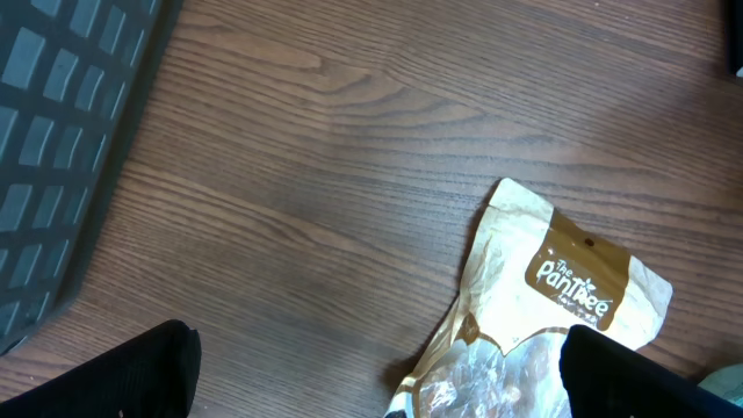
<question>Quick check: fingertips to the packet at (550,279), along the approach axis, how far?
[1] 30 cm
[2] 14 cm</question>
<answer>2</answer>
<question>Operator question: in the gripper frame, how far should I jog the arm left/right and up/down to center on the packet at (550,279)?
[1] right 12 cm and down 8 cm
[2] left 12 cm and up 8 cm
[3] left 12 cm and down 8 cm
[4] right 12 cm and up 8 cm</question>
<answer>1</answer>
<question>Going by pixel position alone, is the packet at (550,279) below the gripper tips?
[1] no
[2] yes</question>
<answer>1</answer>
